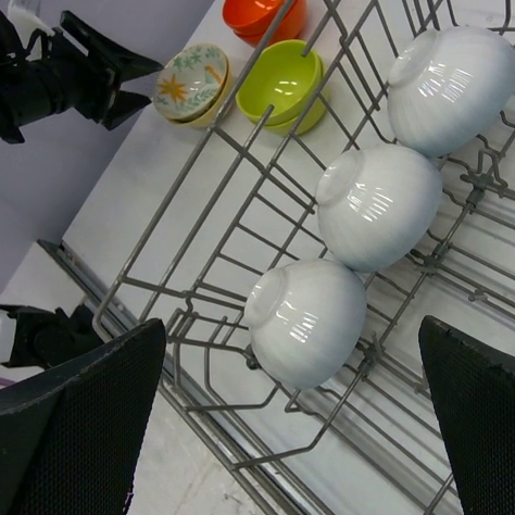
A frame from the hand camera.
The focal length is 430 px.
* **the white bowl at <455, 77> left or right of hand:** Right
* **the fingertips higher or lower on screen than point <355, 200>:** Lower
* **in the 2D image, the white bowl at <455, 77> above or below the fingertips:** Above
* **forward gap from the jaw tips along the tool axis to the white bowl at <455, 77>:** 247 millimetres
